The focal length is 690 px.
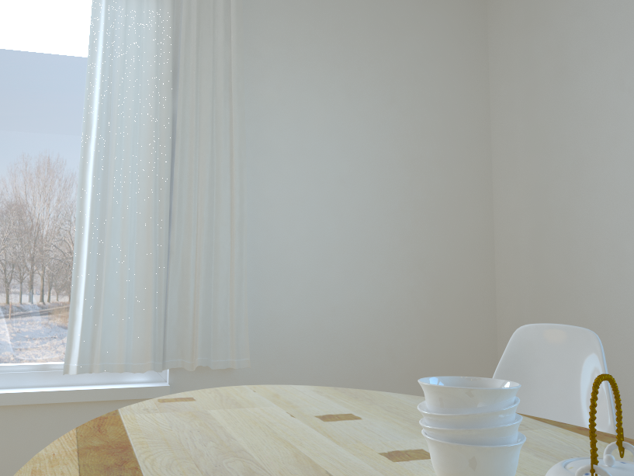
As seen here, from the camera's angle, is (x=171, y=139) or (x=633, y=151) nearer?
(x=633, y=151)

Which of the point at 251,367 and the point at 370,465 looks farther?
the point at 251,367

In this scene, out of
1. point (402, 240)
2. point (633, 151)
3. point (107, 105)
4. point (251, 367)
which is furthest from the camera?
point (402, 240)

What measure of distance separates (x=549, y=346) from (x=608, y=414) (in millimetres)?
252

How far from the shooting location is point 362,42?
3492mm

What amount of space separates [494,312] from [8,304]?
237 centimetres

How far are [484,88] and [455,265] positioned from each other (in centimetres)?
99

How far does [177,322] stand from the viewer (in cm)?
303

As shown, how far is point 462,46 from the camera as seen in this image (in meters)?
3.70

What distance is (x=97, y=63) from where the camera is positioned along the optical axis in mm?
2984

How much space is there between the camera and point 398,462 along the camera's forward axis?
3.99ft

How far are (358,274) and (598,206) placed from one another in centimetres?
114

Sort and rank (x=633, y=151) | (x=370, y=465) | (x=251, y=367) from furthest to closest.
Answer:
(x=251, y=367), (x=633, y=151), (x=370, y=465)

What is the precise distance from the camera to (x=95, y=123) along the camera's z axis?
2950 millimetres

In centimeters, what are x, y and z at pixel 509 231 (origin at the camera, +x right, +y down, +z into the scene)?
(99, -3, 358)

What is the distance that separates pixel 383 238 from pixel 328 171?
17.3 inches

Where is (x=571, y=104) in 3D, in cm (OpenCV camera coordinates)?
(117, -61, 314)

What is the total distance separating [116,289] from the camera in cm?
293

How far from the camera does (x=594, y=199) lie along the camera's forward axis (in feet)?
9.89

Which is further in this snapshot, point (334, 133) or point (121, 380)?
point (334, 133)

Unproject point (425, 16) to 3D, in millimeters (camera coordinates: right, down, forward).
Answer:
(587, -1190, 3628)

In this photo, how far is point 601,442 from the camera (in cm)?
138

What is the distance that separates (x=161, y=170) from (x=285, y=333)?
959 millimetres
